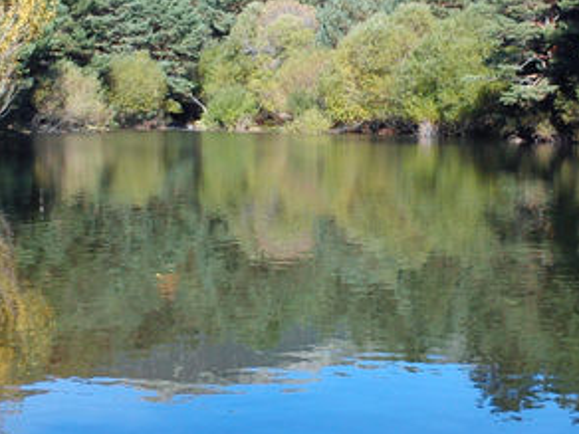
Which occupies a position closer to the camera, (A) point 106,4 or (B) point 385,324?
(B) point 385,324

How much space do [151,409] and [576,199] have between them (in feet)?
56.4

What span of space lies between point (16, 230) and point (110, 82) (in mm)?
49255

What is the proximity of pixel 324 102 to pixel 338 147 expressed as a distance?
1870 cm

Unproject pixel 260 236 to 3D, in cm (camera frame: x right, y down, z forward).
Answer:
(-49, 33, 1786)

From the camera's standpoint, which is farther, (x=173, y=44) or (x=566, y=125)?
(x=173, y=44)

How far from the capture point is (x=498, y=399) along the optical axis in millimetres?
8620

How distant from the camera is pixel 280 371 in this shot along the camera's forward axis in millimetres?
9546

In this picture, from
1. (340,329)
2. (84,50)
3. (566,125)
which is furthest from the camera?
(84,50)

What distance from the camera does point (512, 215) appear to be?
20634 millimetres

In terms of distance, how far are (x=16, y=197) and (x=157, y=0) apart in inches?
1993

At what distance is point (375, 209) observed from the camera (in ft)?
71.8

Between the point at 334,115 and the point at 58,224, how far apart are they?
45335 mm

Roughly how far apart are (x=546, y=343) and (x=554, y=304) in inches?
72.3

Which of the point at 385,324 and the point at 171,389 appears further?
the point at 385,324

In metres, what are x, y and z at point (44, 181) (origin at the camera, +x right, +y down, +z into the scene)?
(-6.59, -0.97, 28.26)

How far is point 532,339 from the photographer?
34.2 feet

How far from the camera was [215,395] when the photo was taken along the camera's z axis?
879cm

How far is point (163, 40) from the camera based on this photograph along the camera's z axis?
2880 inches

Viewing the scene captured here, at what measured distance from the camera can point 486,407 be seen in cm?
841

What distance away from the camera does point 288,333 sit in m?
10.9

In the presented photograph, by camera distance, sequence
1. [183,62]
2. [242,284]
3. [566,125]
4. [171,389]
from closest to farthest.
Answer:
[171,389]
[242,284]
[566,125]
[183,62]

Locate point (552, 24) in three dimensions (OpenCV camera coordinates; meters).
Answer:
(12.53, -9.17, 49.21)
